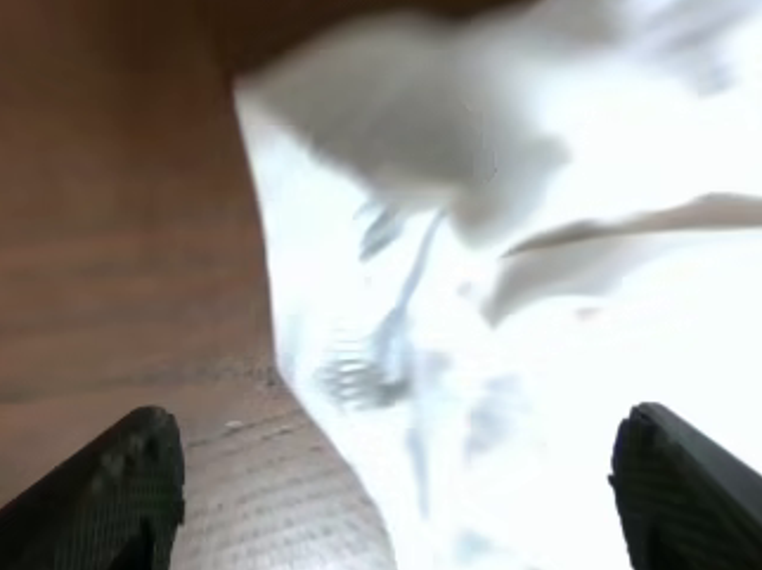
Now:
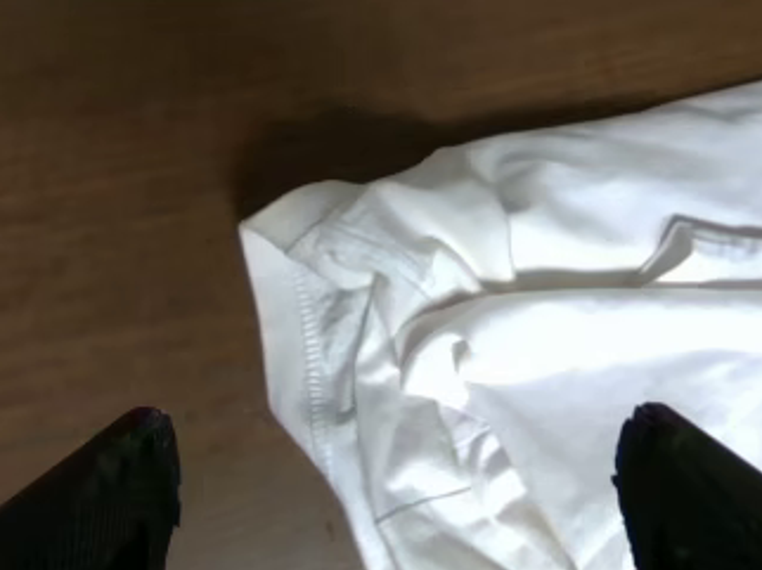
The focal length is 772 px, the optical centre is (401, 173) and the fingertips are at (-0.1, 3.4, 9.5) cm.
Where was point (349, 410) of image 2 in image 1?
[398, 383]
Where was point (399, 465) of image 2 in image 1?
[468, 464]
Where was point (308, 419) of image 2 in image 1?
[337, 396]
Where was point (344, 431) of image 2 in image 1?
[391, 417]
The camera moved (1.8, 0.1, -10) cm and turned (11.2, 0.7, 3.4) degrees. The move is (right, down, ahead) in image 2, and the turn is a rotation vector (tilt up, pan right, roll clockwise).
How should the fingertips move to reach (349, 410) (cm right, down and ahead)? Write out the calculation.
Match in image 1: (398, 383)
Lens distortion: small
Corrected for the turn = (398, 383) rotated by (-11.2, -0.7, -3.4) degrees = (406, 557)
Parallax in y = 557 - 410 = 147 px
Pixels from centre = 557 - 173 = 384 px
Depth = (focal length * move down - pixels from centre * move ahead) / parallax = (772 * 0.1 - 384 * (-10)) / 147 = (77.2 - (-3840)) / 147 = 3917.2 / 147 = 26.6 cm
Right of the camera = (x - centre x) * depth / focal length = (349 - 401) * 26.6 / 772 = -1.8 cm
Down from the camera = (y - centre y) * depth / focal length = (410 - 173) * 26.6 / 772 = 8.2 cm
From the fingertips = (right, down, depth) - fingertips = (-1.8, 8.2, 26.6) - (-0.1, 3.4, 9.5) = (-1.7, 4.8, 17.1) cm
Is that point where the fingertips would close? no
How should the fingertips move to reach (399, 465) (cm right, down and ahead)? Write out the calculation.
Match in image 1: (468, 464)
Lens distortion: small
Corrected for the turn = (468, 464) rotated by (-11.2, -0.7, -3.4) degrees = (488, 647)
Parallax in y = 647 - 465 = 182 px
Pixels from centre = 647 - 173 = 474 px
Depth = (focal length * move down - pixels from centre * move ahead) / parallax = (772 * 0.1 - 474 * (-10)) / 182 = (77.2 - (-4740)) / 182 = 4817.2 / 182 = 26.5 cm
Right of the camera = (x - centre x) * depth / focal length = (399 - 401) * 26.5 / 772 = -0.1 cm
Down from the camera = (y - centre y) * depth / focal length = (465 - 173) * 26.5 / 772 = 10.0 cm
From the fingertips = (right, down, depth) - fingertips = (-0.1, 10.0, 26.5) - (-0.1, 3.4, 9.5) = (0.0, 6.6, 17.0) cm
Is that point where the fingertips would close? no
